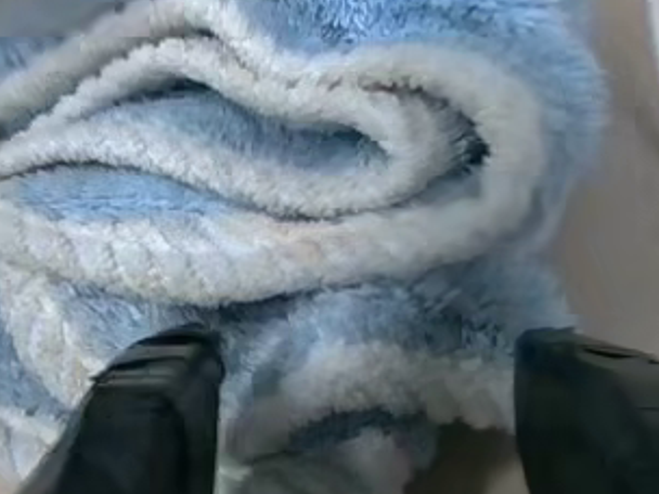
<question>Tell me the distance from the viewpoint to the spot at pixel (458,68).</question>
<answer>Approx. 9.7 cm.</answer>
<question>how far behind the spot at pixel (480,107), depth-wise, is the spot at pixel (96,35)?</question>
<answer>Approx. 2.6 cm.</answer>
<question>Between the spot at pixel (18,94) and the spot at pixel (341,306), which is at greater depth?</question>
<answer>The spot at pixel (18,94).</answer>
